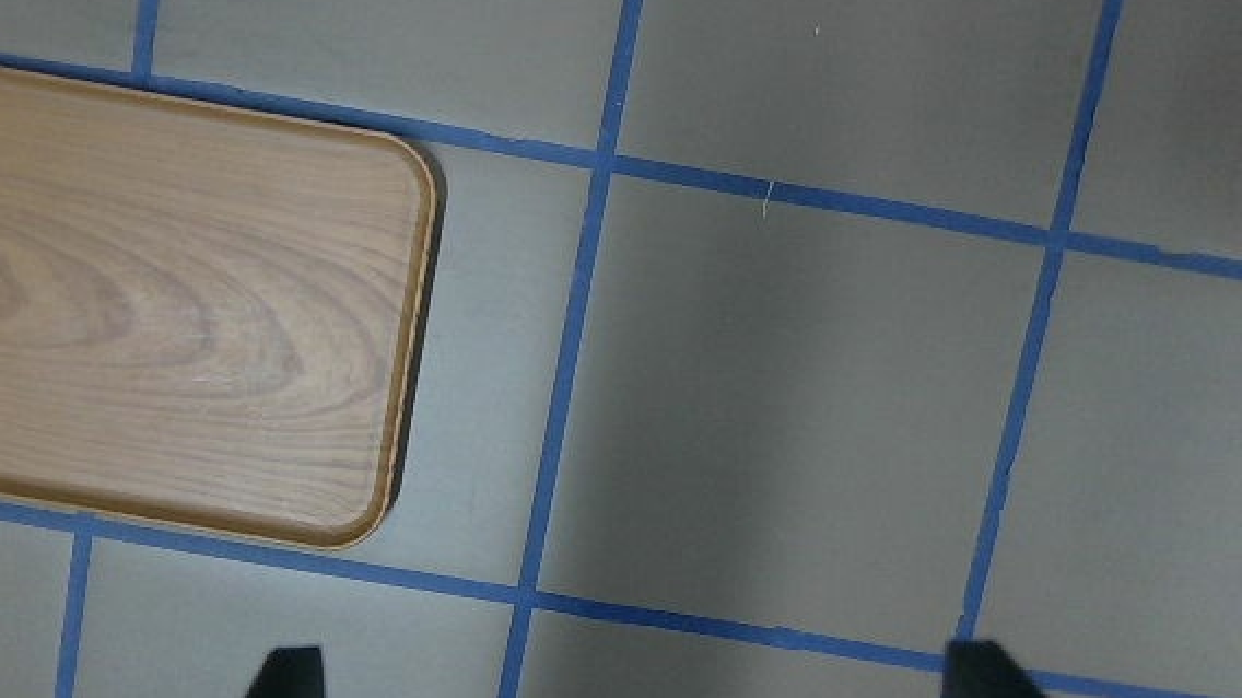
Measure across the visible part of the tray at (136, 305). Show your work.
Physical size ~ 22.3 cm
Edge pixels: (84, 506), (151, 94)
Size in pixels = sqrt((151 - 84)**2 + (506 - 94)**2) = 417 px
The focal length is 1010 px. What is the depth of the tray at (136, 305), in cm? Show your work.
Depth = focal length * physical size / size in pixels = 1010 * 22.3 / 417 = 54.0 cm
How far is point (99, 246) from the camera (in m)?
0.53
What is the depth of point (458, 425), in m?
0.54
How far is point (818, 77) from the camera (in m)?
0.52
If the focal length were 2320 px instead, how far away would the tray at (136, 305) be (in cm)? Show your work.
Depth = focal length * physical size / size in pixels = 2320 * 22.3 / 417 = 124.1 cm
